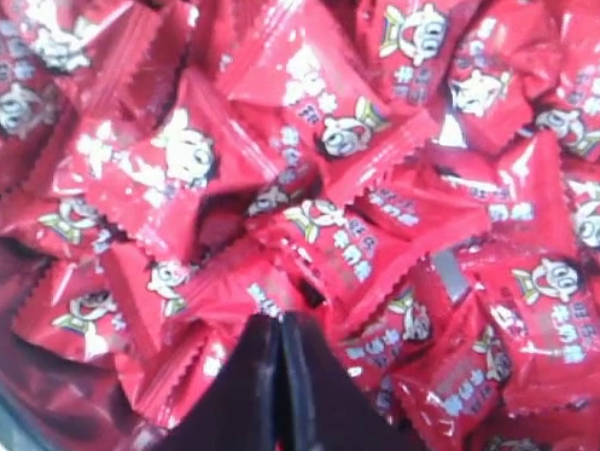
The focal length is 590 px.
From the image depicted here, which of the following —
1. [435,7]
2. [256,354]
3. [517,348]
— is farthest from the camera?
[517,348]

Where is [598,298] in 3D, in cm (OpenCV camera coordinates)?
(7.6, 1.8, 15.6)

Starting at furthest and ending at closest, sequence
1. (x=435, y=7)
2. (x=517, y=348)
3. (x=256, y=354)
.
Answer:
(x=517, y=348) → (x=435, y=7) → (x=256, y=354)

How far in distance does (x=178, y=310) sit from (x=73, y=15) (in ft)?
0.233

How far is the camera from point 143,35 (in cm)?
11.5

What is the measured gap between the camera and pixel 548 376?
0.493 feet

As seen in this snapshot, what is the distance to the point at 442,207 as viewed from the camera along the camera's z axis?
0.455 ft

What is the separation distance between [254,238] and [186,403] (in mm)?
47

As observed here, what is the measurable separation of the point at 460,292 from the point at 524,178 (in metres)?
0.042

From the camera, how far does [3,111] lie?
0.127 metres

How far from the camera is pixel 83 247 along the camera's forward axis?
0.142 metres

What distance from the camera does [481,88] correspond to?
13.9 cm

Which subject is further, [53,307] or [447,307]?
[447,307]

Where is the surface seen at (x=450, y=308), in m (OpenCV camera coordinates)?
(0.041, 0.023, 0.165)

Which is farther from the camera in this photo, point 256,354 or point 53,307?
point 53,307

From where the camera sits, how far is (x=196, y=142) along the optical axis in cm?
12.5

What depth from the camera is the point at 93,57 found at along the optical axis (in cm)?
11.7

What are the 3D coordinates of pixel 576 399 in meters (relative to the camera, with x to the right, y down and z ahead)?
(0.067, 0.042, 0.150)

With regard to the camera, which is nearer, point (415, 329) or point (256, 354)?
point (256, 354)

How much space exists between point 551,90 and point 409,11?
1.45 inches

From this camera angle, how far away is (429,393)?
14.9 cm

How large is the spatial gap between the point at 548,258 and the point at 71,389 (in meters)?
0.126
